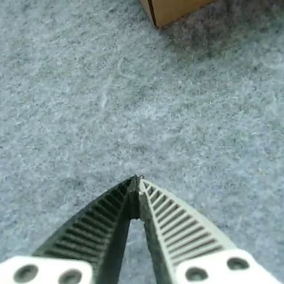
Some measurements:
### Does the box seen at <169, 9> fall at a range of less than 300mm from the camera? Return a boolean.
True

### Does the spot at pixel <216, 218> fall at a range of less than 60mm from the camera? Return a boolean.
False

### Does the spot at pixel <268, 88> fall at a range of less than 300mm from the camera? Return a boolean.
True

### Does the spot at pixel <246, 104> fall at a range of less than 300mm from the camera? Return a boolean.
True

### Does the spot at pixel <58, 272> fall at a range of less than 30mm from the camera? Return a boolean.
False

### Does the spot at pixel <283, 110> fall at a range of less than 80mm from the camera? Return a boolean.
False

